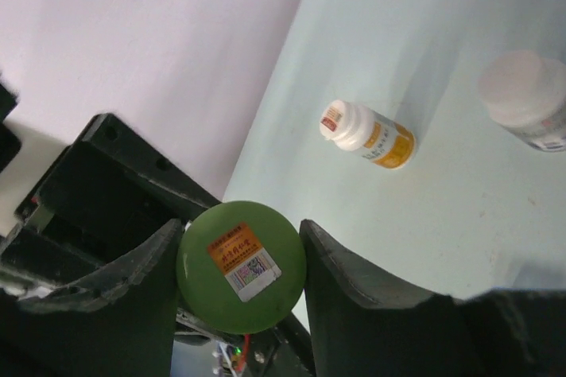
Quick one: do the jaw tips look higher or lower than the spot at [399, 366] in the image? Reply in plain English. The jaw tips are higher in the image.
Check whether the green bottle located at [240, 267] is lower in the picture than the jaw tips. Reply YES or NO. YES.
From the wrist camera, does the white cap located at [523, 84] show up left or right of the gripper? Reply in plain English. Right, that's it.
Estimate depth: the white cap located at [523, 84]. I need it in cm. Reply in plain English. I'd say 21.7 centimetres.
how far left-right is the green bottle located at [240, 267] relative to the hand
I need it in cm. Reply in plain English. That's 0.1 centimetres to the left.
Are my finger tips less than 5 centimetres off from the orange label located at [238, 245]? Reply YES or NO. YES.
